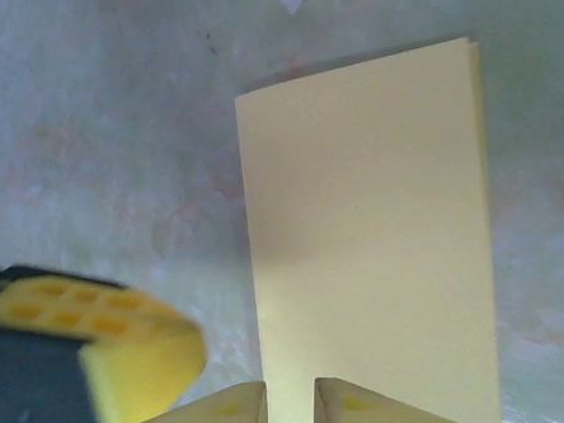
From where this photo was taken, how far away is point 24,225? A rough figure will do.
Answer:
37 centimetres.
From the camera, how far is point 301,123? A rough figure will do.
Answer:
20 centimetres.
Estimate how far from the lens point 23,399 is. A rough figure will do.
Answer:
13 centimetres.
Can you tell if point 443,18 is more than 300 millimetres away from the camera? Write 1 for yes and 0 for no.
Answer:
0
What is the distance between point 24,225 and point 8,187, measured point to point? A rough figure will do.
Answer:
4 centimetres.
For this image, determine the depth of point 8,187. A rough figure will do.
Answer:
39 centimetres.
